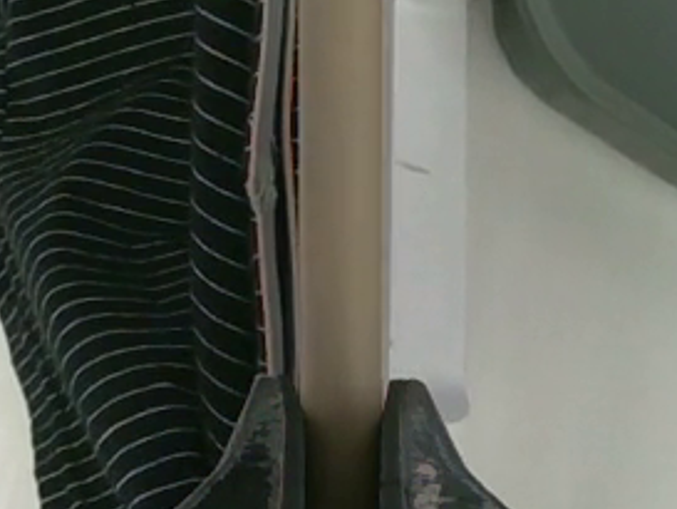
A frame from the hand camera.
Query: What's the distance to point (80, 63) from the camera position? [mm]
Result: 205 millimetres
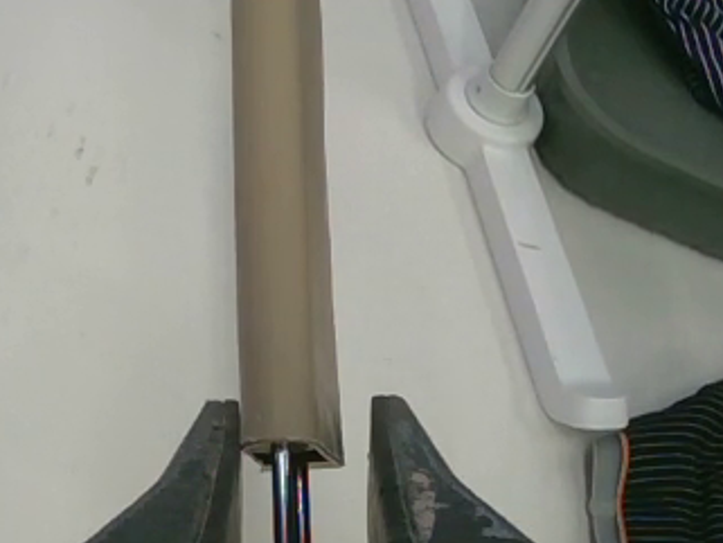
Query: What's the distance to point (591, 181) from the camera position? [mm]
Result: 517 millimetres
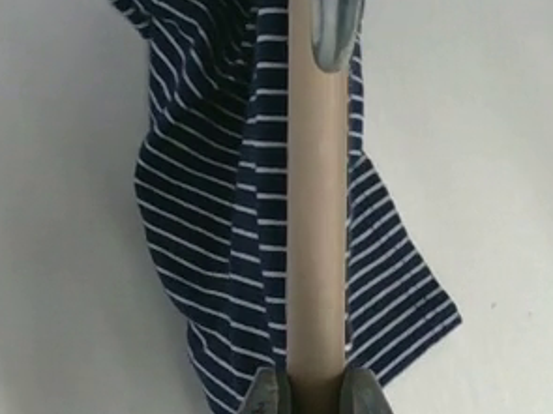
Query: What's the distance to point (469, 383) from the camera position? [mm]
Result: 344 millimetres
